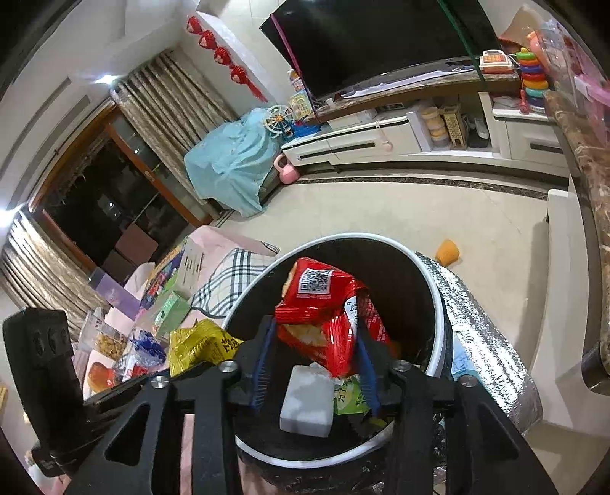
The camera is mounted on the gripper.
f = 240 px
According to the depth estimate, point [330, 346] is 4.6 in from the camera.
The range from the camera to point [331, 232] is 45.7 in.
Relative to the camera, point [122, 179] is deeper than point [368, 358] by 94.3 in.
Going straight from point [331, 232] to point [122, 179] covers 131.4 in.
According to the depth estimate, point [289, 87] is 59.4 in from the camera.
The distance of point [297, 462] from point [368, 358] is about 3.2 in.
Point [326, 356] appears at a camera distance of 4.7 in.
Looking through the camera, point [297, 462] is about 3.8 in away.
